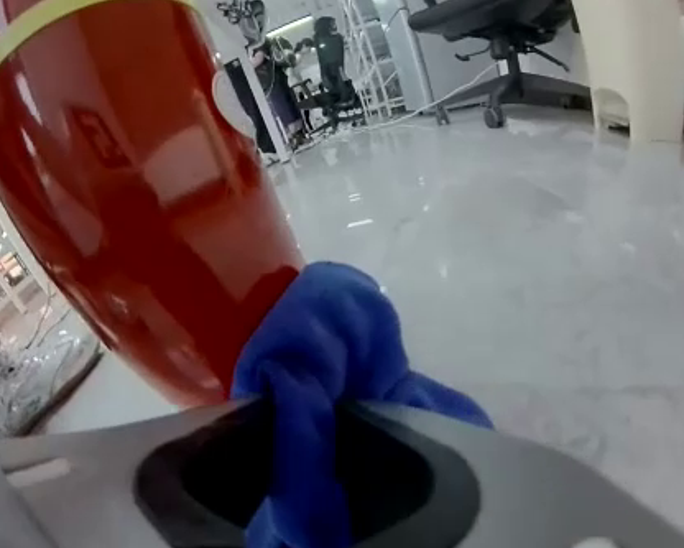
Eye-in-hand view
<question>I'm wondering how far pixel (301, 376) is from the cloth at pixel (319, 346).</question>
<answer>0.6 inches</answer>
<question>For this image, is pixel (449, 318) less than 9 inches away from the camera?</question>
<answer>Yep</answer>
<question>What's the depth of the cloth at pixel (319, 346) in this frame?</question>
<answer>3.9 inches</answer>
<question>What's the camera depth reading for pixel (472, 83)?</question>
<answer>47.1 inches</answer>
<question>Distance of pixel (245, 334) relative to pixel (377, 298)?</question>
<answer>2.4 inches</answer>
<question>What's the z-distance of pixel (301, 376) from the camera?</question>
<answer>3.8 inches</answer>
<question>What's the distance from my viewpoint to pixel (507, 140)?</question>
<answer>19.6 inches</answer>
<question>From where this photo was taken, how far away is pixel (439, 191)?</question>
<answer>13.6 inches</answer>
